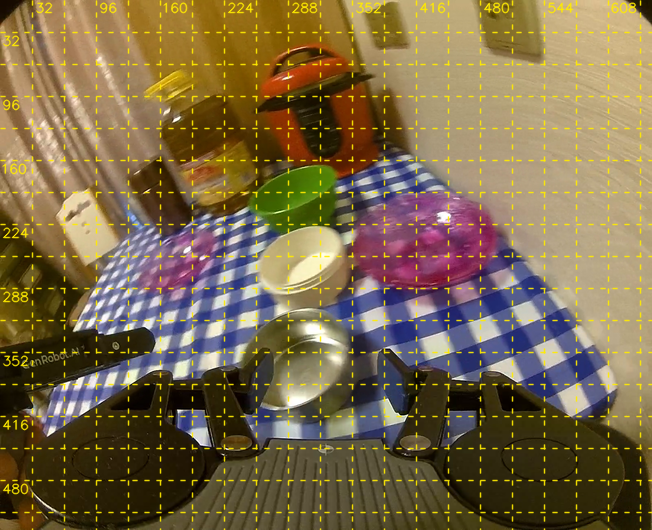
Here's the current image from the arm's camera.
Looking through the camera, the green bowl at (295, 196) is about five hundred forty-six millimetres away.
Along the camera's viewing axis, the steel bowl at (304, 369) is three hundred twenty-two millimetres out.
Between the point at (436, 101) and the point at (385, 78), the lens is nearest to the point at (436, 101).
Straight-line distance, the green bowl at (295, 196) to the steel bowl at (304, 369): three hundred thirty-nine millimetres.
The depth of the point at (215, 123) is five hundred forty-two millimetres.
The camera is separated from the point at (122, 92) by one thousand one hundred twenty-nine millimetres.
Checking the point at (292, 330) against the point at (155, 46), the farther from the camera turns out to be the point at (155, 46).
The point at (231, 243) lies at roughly five hundred seventy-one millimetres from the camera.
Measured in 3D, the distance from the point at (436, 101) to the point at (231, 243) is four hundred fifty-one millimetres.
